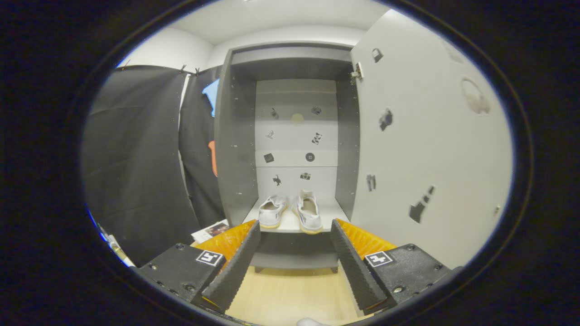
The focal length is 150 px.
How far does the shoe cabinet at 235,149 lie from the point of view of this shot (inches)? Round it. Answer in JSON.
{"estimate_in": 17}
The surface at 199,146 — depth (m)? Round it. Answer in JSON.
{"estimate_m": 0.83}
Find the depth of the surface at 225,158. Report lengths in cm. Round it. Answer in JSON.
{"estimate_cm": 37}
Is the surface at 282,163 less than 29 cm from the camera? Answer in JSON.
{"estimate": false}
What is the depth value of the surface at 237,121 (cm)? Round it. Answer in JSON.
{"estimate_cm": 43}
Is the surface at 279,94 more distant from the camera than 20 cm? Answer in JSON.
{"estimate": true}
